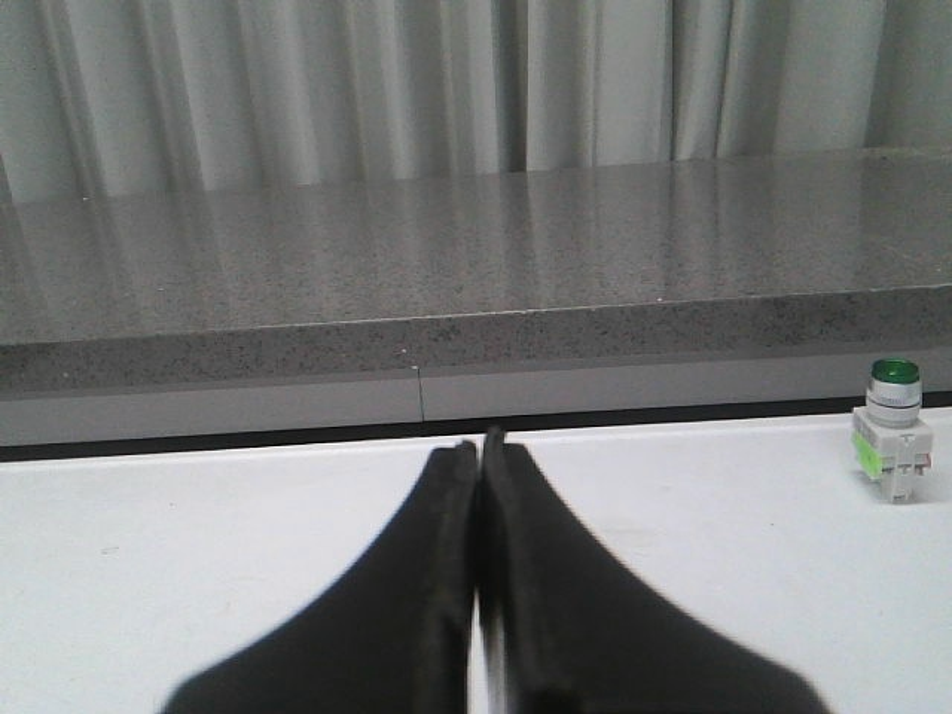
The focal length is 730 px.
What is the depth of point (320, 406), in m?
0.543
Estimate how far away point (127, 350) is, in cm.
51.8
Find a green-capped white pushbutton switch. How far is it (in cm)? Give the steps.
Pixel: (890, 435)
Edges: (892, 359), (892, 499)
Apparent size = 499 − 359 = 140 px
Actual size ≈ 8.3 cm
Depth = focal length × actual size / apparent size = 730 × 8.3 / 140 = 43.3 cm
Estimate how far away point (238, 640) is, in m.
0.365
